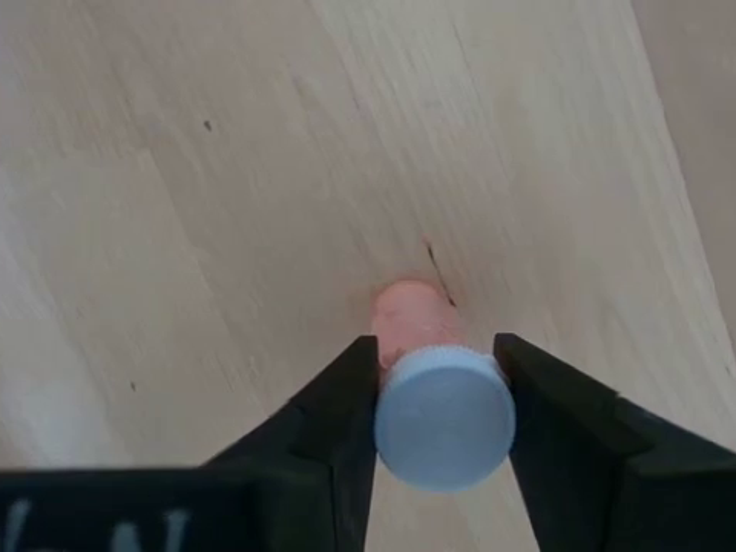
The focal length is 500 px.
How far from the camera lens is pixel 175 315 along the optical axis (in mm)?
156

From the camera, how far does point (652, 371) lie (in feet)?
0.473

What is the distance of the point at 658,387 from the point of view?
145mm

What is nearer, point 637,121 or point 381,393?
point 381,393

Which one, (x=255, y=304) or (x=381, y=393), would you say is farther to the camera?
(x=255, y=304)

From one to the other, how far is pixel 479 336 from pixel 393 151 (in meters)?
0.060

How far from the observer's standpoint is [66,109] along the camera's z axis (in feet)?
0.488

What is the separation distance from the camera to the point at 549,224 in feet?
0.460

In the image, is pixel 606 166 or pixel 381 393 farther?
pixel 606 166

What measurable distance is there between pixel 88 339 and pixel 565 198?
15.3 centimetres

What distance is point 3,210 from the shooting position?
0.156m

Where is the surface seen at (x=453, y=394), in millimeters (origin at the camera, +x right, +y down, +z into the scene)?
(15, 21, 86)

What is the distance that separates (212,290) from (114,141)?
0.172 feet

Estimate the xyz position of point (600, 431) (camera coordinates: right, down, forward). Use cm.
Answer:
(3.0, 2.0, 6.3)

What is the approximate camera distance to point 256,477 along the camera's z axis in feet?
0.125

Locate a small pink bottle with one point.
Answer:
(422,330)

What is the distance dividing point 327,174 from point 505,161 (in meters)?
0.051

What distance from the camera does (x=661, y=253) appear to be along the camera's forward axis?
0.453 feet
